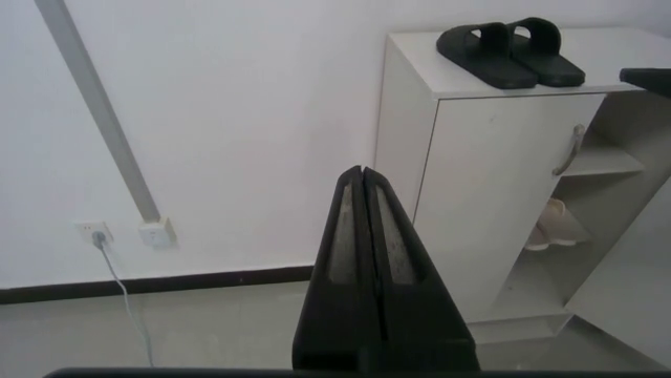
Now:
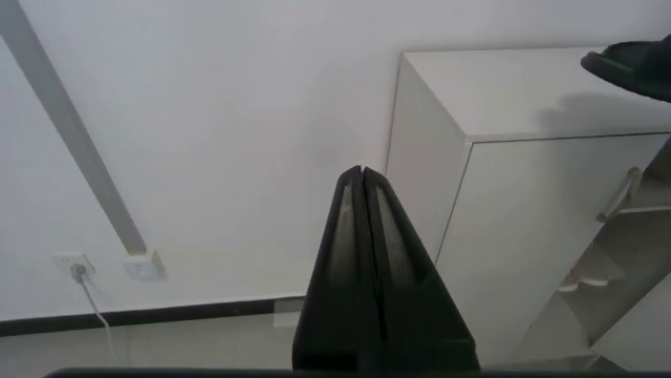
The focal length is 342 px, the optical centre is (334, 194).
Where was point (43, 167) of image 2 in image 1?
[73, 139]
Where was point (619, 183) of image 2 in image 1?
[568, 139]
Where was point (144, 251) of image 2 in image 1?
[158, 219]
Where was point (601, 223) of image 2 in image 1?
[557, 177]
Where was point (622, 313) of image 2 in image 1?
[590, 271]
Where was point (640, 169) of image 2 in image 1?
[584, 126]
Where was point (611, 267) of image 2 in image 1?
[580, 230]
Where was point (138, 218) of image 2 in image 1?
[155, 188]
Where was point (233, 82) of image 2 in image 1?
[240, 61]
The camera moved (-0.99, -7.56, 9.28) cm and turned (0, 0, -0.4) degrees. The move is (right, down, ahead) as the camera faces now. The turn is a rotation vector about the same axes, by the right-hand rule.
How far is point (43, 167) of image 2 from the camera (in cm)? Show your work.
Same point in image 1: (73, 139)
Lens distortion: small
Corrected for the turn = (73, 139) rotated by (0, 0, 0.4) degrees = (73, 137)
Parallax in x = 73 - 43 = 30 px
Pixels from centre = 73 - 334 = -261 px
Depth = (focal length × move right - pixels from centre × move ahead) / parallax = (342 × (-0.99) - (-261) × 9.28) / 30 = (-338.58 - (-2422.08)) / 30 = 2083.5 / 30 = 69.5 cm
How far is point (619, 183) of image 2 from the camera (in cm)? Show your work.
Same point in image 1: (568, 139)
Lens distortion: small
Corrected for the turn = (568, 139) rotated by (0, 0, 0.4) degrees = (568, 141)
Parallax in x = 568 - 619 = -51 px
Pixels from centre = 568 - 334 = 234 px
Depth = (focal length × move right - pixels from centre × move ahead) / parallax = (342 × (-0.99) - 234 × 9.28) / (-51) = (-338.58 - 2171.52) / (-51) = -2510.1 / (-51) = 49.2 cm
